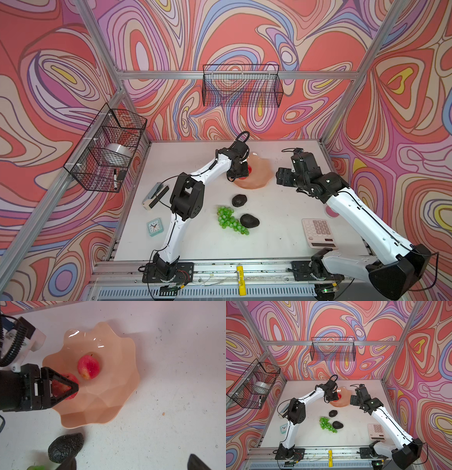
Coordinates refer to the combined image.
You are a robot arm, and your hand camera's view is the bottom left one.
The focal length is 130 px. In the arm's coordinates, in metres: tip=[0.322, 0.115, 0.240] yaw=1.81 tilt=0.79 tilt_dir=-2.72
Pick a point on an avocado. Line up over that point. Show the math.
Avocado: at (66, 447)
Spot straight below the gripper: (146, 441)
Gap right in the picture ≈ -0.174 m
Gap up in the picture ≈ -0.010 m
Picture right, in the arm's axes = (cos(yaw), sin(yaw)) = (cos(1.81), sin(1.81)) = (-0.237, 0.972)
Picture up, in the arm's axes = (-sin(yaw), cos(yaw)) = (-0.972, -0.237)
Move = gap right · picture right + gap up · picture up = -0.174 · (-0.237, 0.972) + (-0.010) · (-0.972, -0.237) = (0.051, -0.167) m
New position = tip + move = (0.322, 0.115) + (0.051, -0.167) = (0.373, -0.052) m
Length of the move = √(0.051² + (-0.167)²) = 0.175 m
Lined up to begin with (within 0.02 m)? 0.175 ≥ 0.02, so no
